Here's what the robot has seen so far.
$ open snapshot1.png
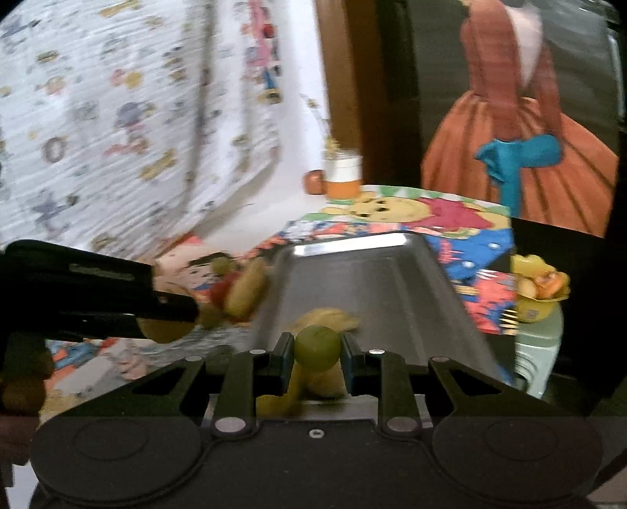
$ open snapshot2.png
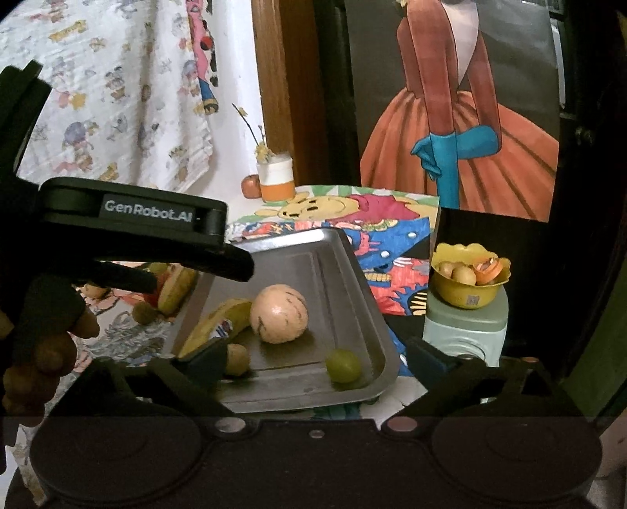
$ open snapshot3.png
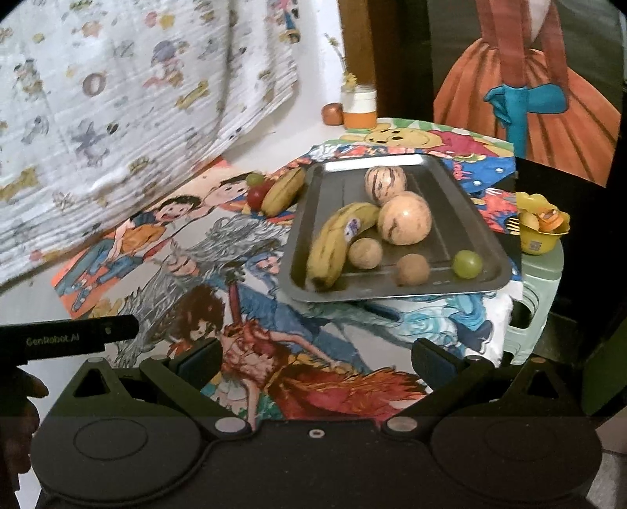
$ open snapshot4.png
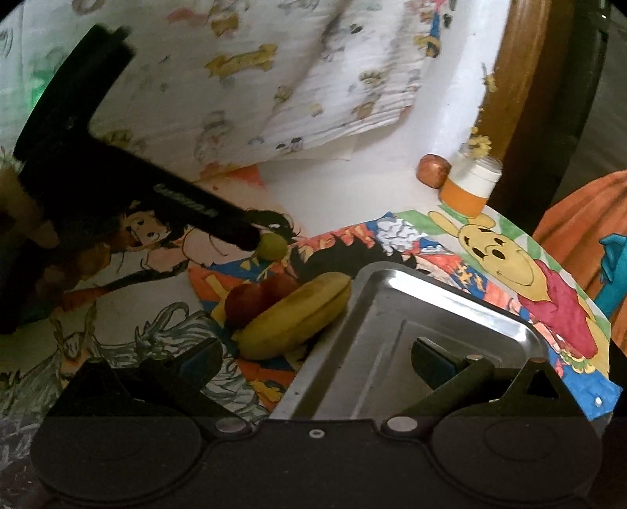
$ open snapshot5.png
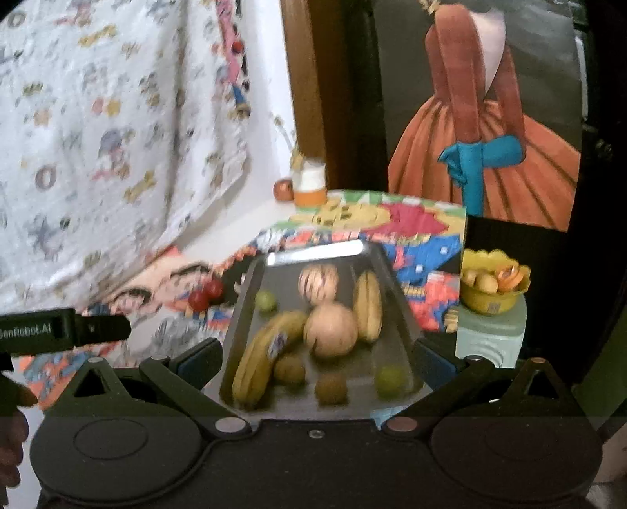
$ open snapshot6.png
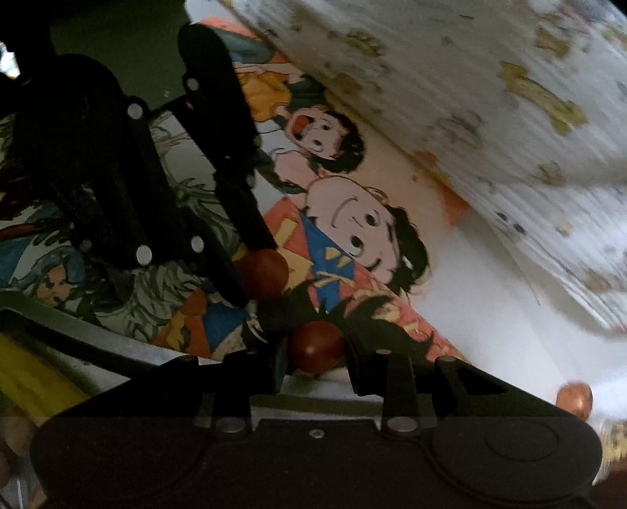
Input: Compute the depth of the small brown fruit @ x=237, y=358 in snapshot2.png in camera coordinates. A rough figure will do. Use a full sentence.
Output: Looking through the camera, the small brown fruit @ x=237, y=358 in snapshot2.png is about 9 in away.
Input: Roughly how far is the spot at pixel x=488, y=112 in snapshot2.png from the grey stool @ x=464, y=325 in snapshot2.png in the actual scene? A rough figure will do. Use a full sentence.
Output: The segment joining the spot at pixel x=488, y=112 in snapshot2.png and the grey stool @ x=464, y=325 in snapshot2.png has a length of 22 in.
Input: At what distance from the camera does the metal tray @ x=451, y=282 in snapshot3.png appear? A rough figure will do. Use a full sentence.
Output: The depth of the metal tray @ x=451, y=282 in snapshot3.png is 9 in.
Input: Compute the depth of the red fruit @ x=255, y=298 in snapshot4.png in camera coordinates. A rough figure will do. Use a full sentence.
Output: The red fruit @ x=255, y=298 in snapshot4.png is at a depth of 8 in.
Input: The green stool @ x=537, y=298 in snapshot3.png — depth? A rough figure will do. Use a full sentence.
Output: The distance between the lens and the green stool @ x=537, y=298 in snapshot3.png is 24 in.
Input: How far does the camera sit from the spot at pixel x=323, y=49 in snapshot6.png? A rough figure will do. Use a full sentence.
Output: The distance between the lens and the spot at pixel x=323, y=49 in snapshot6.png is 8 in.
